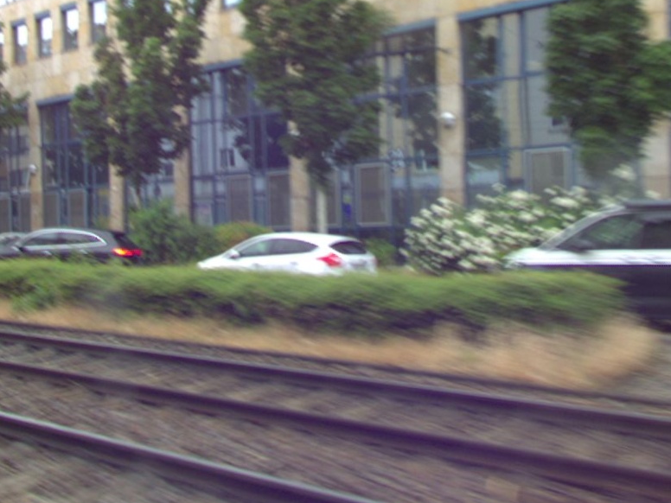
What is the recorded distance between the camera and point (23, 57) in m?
33.8

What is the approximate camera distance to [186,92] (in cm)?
2488

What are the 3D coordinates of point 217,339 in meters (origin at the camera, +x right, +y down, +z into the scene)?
(-1.55, 1.11, 11.14)

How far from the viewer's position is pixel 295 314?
10623 mm

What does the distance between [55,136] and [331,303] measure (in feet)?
80.6

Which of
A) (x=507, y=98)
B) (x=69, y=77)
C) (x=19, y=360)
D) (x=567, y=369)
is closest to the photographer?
(x=567, y=369)

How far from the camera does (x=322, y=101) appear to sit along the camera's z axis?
19512 millimetres

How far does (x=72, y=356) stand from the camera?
35.8 ft

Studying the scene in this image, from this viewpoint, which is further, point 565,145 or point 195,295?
point 565,145

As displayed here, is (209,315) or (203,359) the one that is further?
(209,315)

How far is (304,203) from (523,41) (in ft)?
24.6

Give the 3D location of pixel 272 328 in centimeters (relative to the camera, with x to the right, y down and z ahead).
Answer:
(-80, 93, 1073)

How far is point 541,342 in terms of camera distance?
8.67m

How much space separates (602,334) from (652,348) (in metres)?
0.47

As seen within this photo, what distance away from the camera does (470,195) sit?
73.0 feet

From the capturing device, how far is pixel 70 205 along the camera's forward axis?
1245 inches

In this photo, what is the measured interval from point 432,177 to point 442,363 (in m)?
14.3

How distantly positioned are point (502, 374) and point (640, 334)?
5.30 feet

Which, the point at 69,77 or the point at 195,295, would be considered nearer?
the point at 195,295

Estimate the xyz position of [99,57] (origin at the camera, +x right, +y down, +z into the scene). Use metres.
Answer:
(-7.16, -5.72, 25.38)

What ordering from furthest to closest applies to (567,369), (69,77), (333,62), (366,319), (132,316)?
(69,77)
(333,62)
(132,316)
(366,319)
(567,369)

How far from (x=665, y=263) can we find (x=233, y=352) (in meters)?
6.69

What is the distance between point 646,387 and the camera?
8.33 metres
